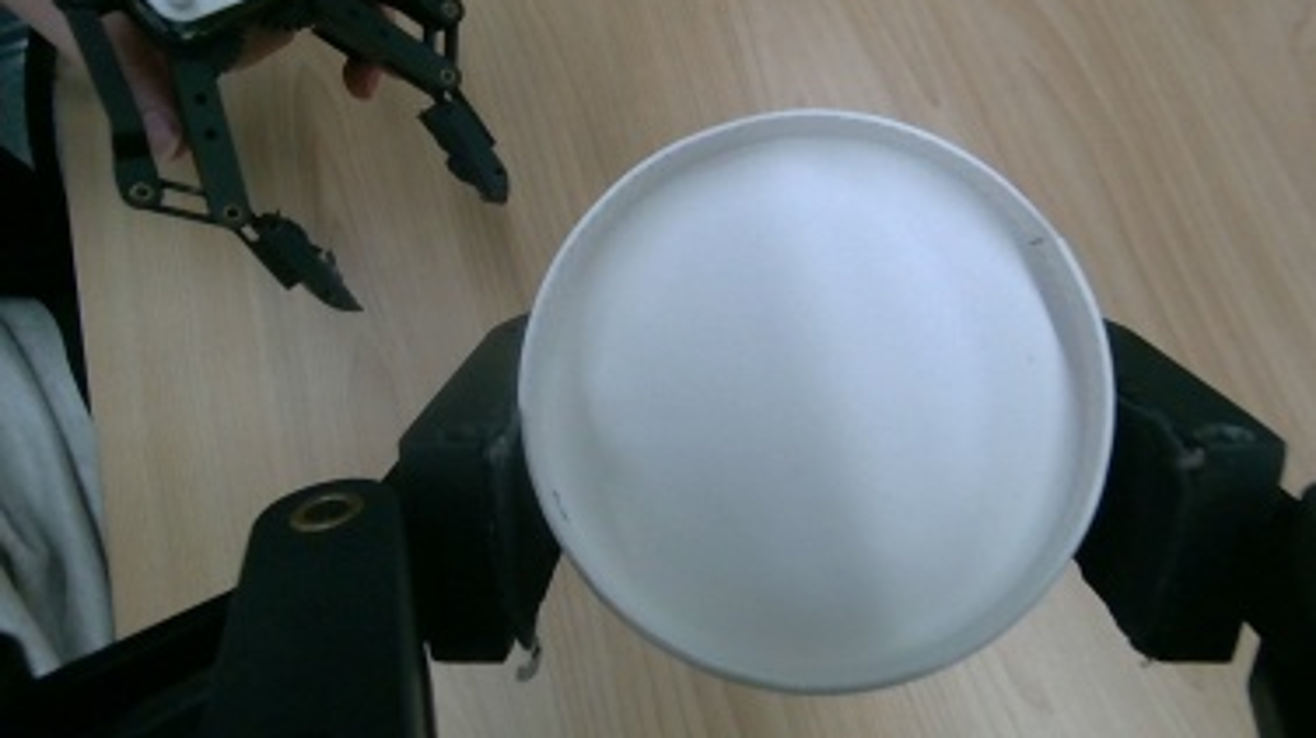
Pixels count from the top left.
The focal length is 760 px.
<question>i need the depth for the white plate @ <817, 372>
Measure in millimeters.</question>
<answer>79 millimeters.</answer>
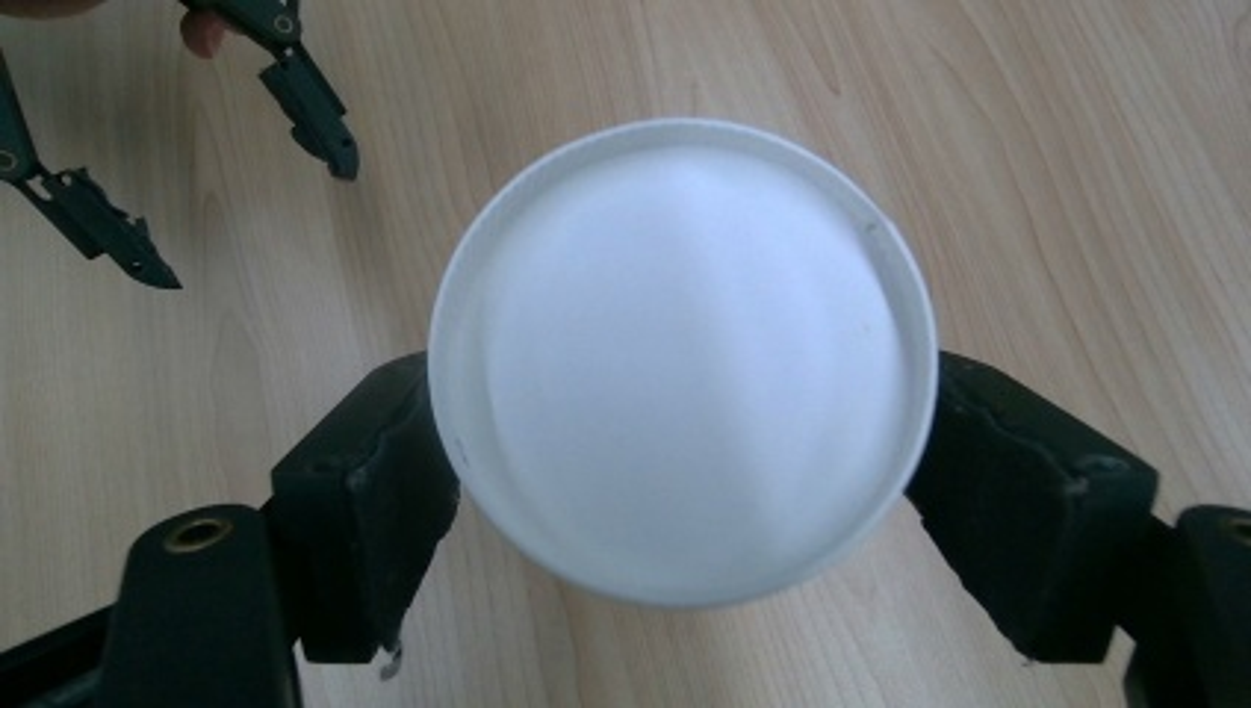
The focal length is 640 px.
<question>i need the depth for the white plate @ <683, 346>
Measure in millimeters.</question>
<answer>79 millimeters.</answer>
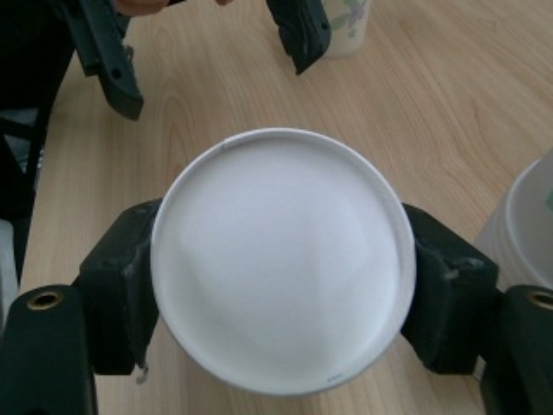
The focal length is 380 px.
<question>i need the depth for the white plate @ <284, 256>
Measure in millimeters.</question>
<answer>77 millimeters.</answer>
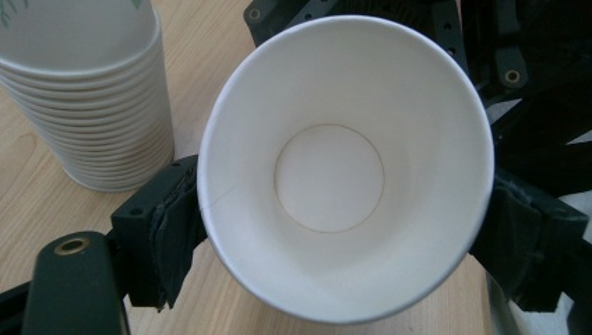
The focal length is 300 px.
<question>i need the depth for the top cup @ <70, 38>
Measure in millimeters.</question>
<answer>111 millimeters.</answer>
